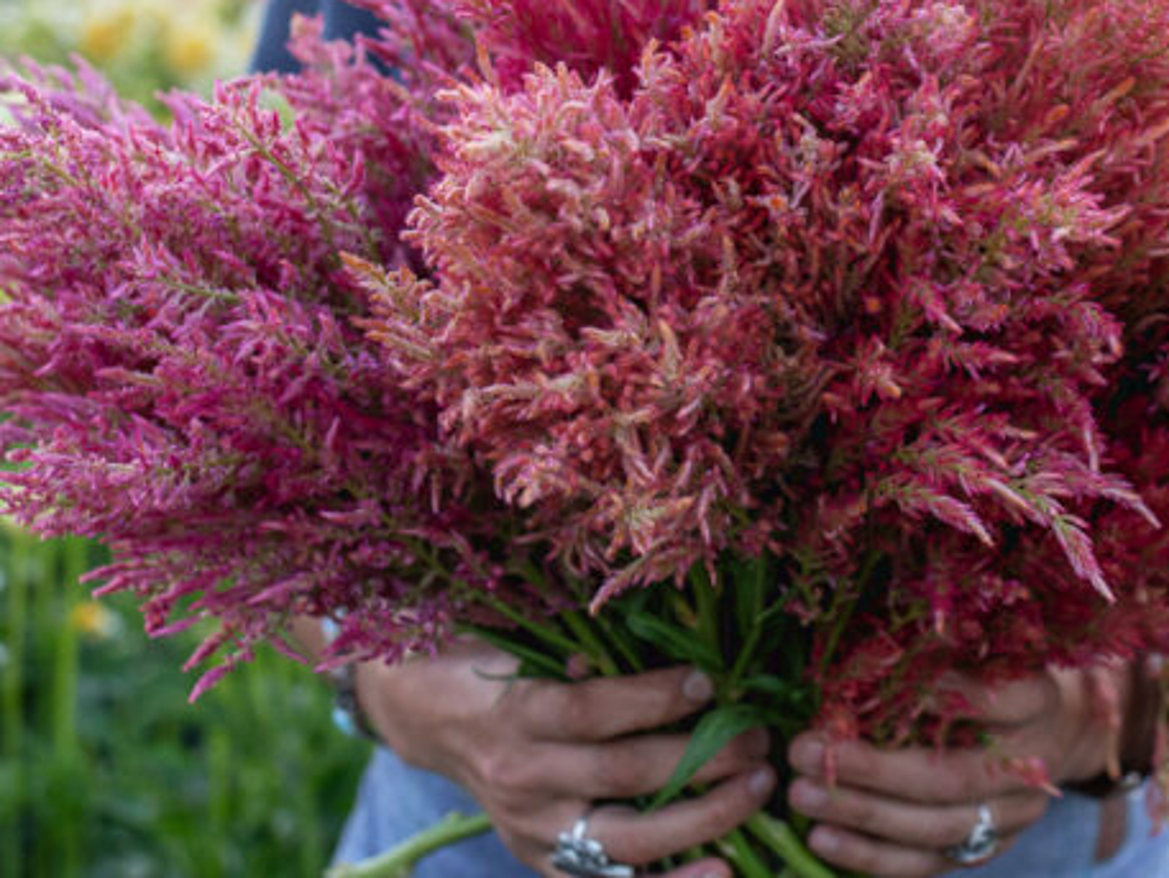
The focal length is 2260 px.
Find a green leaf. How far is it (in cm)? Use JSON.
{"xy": [709, 743], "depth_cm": 69.7}
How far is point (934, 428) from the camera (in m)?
0.61
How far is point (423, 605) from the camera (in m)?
0.66
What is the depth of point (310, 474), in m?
0.64
